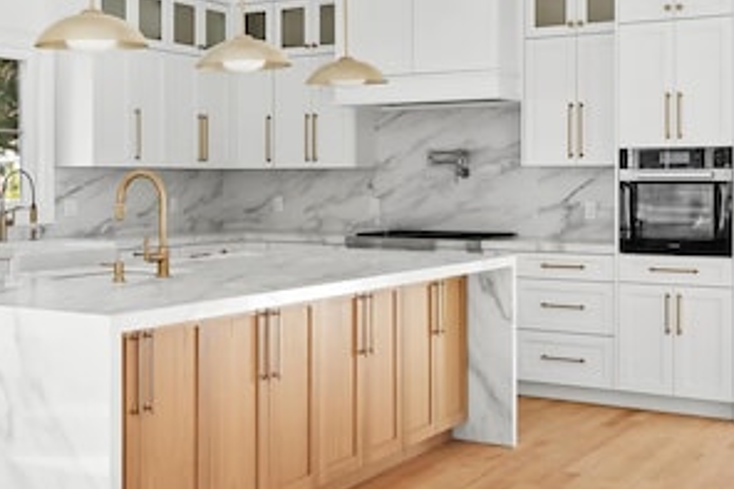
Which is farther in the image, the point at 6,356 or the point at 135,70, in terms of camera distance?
the point at 135,70

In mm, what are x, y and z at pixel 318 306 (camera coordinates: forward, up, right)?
(4306, -227, -181)

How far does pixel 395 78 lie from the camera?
716 centimetres

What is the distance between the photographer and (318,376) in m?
4.34

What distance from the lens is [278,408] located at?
409cm

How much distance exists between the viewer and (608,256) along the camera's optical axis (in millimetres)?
6657

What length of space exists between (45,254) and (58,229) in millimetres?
1390

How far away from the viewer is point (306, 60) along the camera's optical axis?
7.74 metres

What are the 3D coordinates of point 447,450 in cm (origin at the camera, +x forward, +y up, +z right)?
(552, -95, 36)

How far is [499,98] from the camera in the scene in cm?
694

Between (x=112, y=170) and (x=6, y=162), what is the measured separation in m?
0.94

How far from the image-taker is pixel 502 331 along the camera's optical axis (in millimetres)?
5545

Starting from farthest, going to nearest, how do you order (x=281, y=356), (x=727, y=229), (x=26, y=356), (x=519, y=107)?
(x=519, y=107) > (x=727, y=229) > (x=281, y=356) > (x=26, y=356)

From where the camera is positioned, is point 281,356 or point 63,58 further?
point 63,58

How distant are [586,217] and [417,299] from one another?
2601mm

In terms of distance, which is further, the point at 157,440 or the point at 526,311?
the point at 526,311

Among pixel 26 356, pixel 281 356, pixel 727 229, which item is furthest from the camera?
pixel 727 229

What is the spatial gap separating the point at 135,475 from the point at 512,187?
4.58 m

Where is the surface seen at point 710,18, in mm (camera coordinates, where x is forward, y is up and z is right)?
(6314, 1194, 1792)

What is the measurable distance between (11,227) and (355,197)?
8.18 feet

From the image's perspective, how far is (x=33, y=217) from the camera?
6.60 metres

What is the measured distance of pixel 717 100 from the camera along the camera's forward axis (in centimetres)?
633

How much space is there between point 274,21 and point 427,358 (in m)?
3.44
